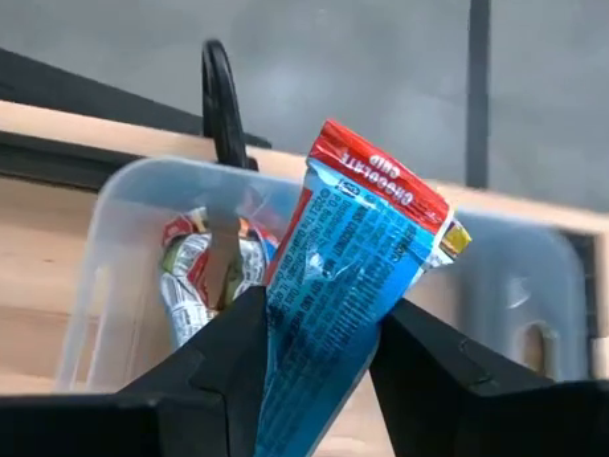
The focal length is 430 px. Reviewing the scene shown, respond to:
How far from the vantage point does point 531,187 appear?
1170 mm

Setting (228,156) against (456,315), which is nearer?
(228,156)

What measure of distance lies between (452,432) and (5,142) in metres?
0.246

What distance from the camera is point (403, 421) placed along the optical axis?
0.081 meters

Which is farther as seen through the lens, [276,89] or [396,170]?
[276,89]

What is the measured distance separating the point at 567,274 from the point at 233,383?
0.779 ft

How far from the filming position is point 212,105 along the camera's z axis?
8.42 inches

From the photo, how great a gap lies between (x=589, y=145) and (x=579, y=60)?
273 millimetres

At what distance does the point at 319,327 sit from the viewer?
92mm

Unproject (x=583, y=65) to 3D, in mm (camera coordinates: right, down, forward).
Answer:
(817, -479, 1312)

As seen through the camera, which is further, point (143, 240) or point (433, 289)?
point (433, 289)

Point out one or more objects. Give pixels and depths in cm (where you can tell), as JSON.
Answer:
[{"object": "blue chocolate-chip granola bar", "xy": [344, 274], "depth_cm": 8.9}, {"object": "clear bin", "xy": [137, 227]}]

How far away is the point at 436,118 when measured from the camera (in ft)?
3.836

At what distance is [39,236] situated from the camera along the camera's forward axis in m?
0.220

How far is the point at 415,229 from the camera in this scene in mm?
87

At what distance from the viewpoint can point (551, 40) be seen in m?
1.312

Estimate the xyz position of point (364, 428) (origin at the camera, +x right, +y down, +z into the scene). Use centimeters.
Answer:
(3.1, 10.6, 22.9)

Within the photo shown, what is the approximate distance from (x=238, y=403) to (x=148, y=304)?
0.175 meters
